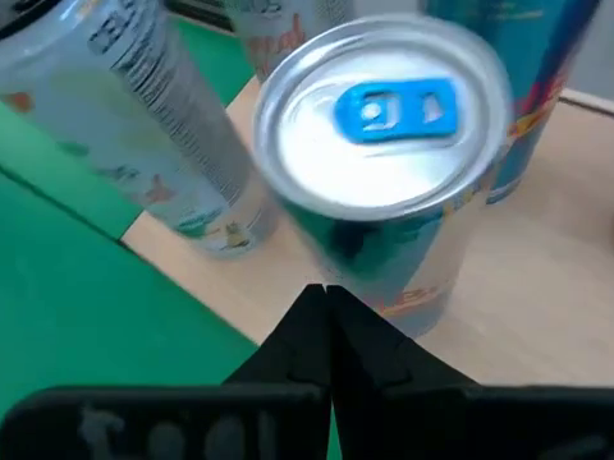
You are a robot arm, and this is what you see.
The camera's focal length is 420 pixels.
- Which one is deeper in the image, the point at (x=306, y=335) or the blue-tabbed can seen at (x=376, y=261)?
- The blue-tabbed can seen at (x=376, y=261)
- What distance separates the point at (x=366, y=65) from the blue-tabbed can seen at (x=376, y=261)?
- 1.8 inches
- In this image, which is closer: the point at (x=97, y=82) or the point at (x=197, y=136)?
- The point at (x=97, y=82)
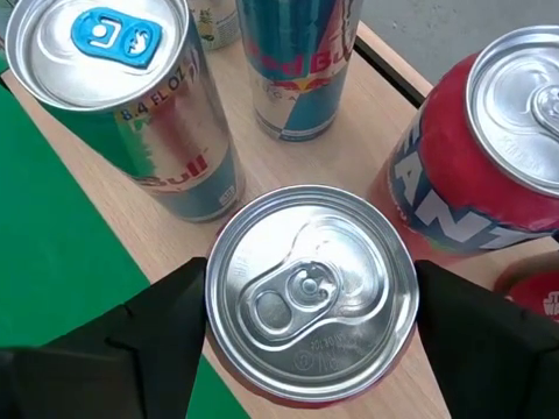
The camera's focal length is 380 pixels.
- Which one is deeper in the image, the upright can seen at (x=309, y=295) or the point at (x=503, y=278)?
- The point at (x=503, y=278)
- What distance separates the upright can seen at (x=309, y=295) from the point at (x=247, y=260)?
- 0.7 inches
- In this image, which is closer: the point at (x=440, y=354) or the point at (x=224, y=94)?
- The point at (x=440, y=354)
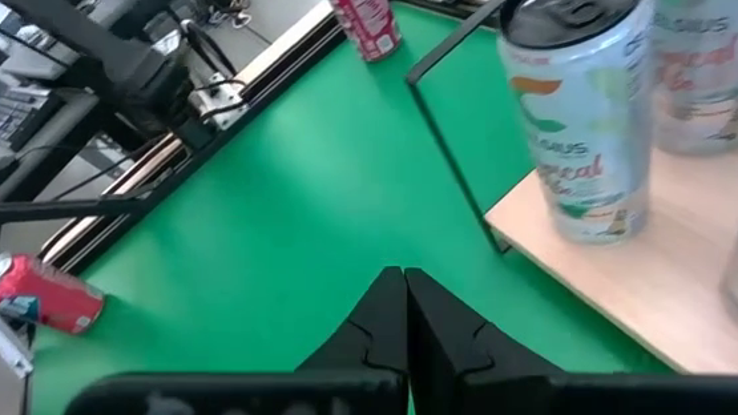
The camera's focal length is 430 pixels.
- Which one is deeper in the image, the point at (x=326, y=245) or the tall pale can seen at (x=571, y=104)?
- The point at (x=326, y=245)
- What distance separates the point at (x=593, y=254) from the tall pale can seen at (x=571, y=104)?
- 5.2 inches
- In this image, which is closer: the point at (x=380, y=113) or the point at (x=584, y=370)?
- The point at (x=584, y=370)
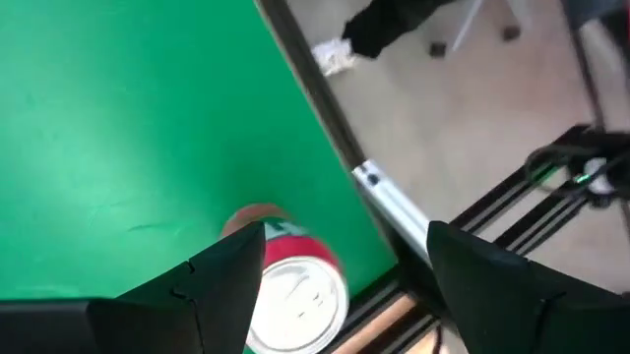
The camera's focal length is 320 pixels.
- Which one is deeper in the image, the point at (x=198, y=257) or the fallen red can seen at (x=290, y=294)?
- The fallen red can seen at (x=290, y=294)
- What distance separates the point at (x=305, y=193) from the fallen red can seen at (x=290, y=294)?
- 5.8 inches
- In this image, which is closer: the point at (x=134, y=83) or the point at (x=305, y=193)?
- The point at (x=134, y=83)
